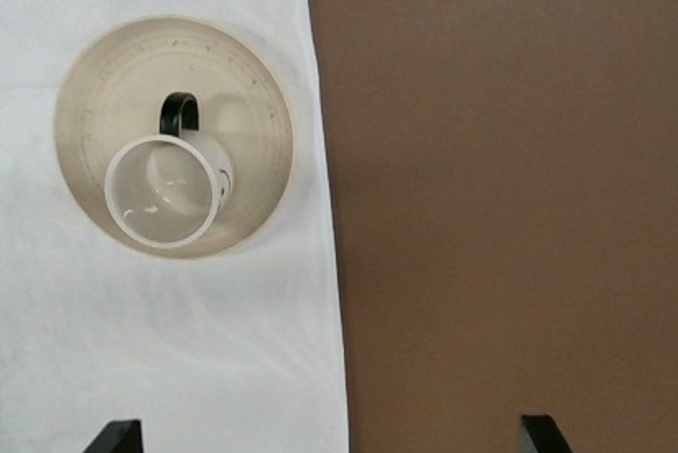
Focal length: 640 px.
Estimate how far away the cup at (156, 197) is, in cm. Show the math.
True size ≈ 11.3 cm
Edge pixels: (124, 232), (213, 137)
Apparent size = sqrt((213 - 124)^2 + (232 - 137)^2) = 130 px
Depth = focal length * true size / apparent size = 640 * 11.3 / 130 = 55.6 cm
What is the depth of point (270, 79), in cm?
58.5
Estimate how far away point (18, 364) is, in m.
0.66
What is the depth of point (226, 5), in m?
0.58
